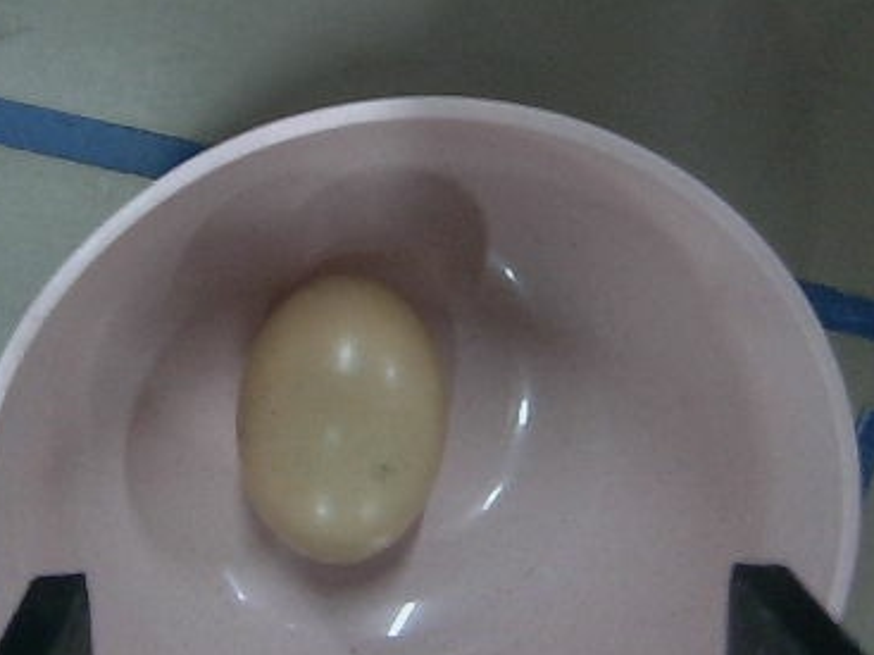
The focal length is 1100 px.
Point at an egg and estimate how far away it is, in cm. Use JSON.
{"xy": [341, 413], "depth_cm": 20.1}
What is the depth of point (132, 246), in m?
0.181
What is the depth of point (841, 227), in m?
0.232
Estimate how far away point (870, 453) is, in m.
0.244
